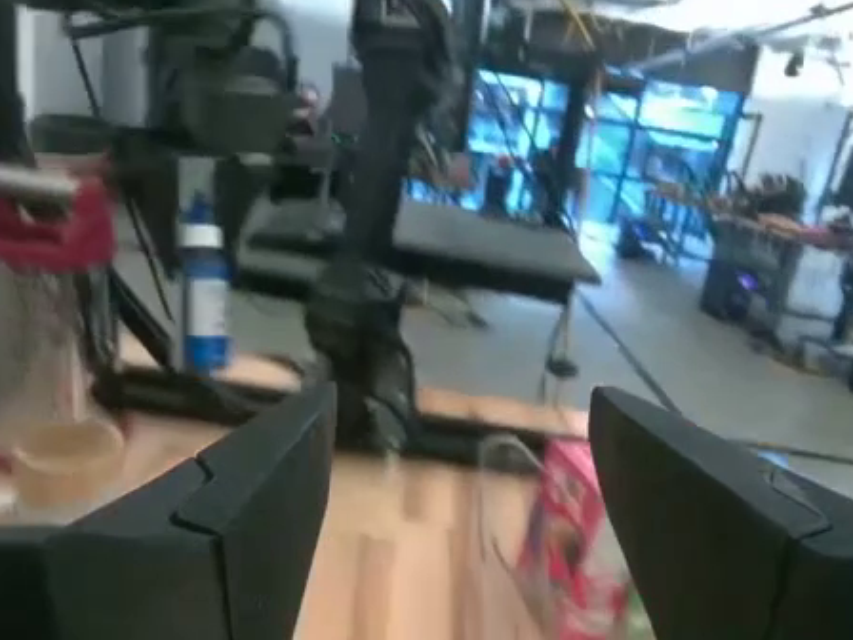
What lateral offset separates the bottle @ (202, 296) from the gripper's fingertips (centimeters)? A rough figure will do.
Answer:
left 15
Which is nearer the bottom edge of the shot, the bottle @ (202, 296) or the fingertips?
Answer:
the fingertips
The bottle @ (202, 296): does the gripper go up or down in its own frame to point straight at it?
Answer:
down
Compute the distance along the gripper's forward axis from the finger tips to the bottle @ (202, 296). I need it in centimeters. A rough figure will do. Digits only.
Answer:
27
